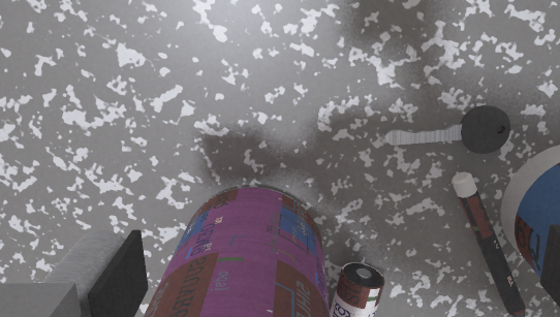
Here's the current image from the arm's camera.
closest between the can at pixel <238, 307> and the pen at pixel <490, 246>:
the can
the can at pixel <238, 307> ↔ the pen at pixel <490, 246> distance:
136mm
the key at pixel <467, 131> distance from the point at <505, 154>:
23mm
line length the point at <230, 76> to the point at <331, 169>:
61mm
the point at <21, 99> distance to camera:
207mm
